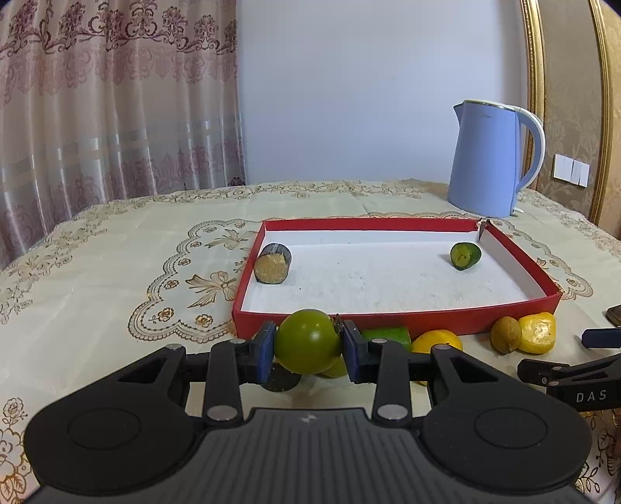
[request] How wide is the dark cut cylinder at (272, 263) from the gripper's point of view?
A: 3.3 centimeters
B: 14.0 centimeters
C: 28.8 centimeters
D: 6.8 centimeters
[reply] A
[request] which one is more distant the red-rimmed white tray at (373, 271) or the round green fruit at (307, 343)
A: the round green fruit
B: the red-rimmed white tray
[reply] B
